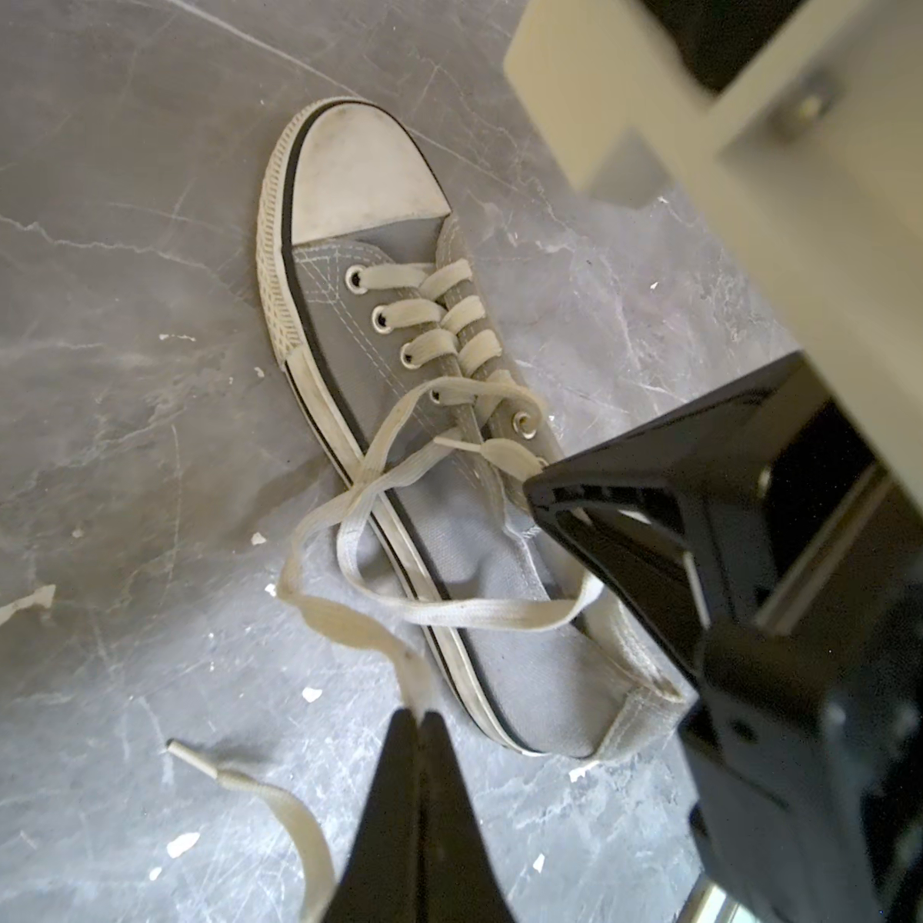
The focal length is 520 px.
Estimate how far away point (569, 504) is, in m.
0.14
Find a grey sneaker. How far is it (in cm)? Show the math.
Location: (376, 312)
Edges: (263, 187), (530, 753)
Size in pixels = √((530 - 263)² + (753 - 187)²) = 626 px
Actual size ≈ 21.9 cm
Distance = focal length × actual size / size in pixels = 520 × 21.9 / 626 = 18.2 cm
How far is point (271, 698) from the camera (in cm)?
18.2
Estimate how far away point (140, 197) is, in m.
0.19
